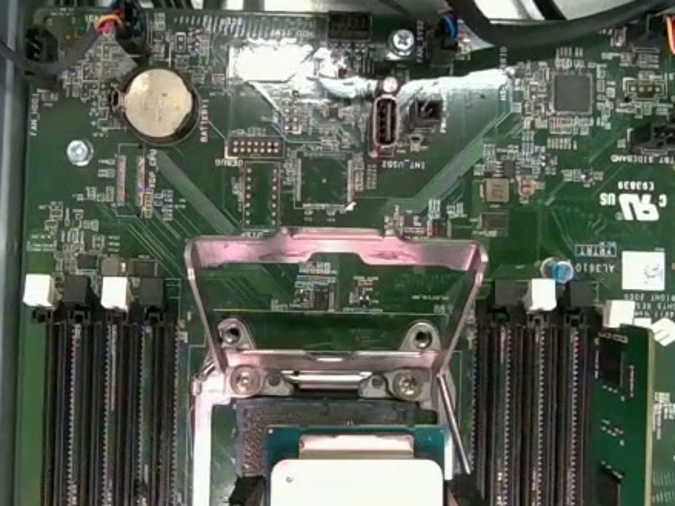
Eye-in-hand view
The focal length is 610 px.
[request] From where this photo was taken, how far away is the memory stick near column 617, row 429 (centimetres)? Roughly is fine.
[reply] 16 centimetres.
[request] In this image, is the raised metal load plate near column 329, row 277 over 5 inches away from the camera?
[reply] Yes
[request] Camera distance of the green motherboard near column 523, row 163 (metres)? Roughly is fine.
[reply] It's roughly 0.18 metres from the lens.
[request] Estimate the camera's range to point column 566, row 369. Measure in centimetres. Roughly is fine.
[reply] It's roughly 18 centimetres from the lens.
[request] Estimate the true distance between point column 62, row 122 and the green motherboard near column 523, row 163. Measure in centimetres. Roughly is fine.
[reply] Just about 14 centimetres.
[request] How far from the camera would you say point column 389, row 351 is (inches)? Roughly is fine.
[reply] Depth: 7 inches.
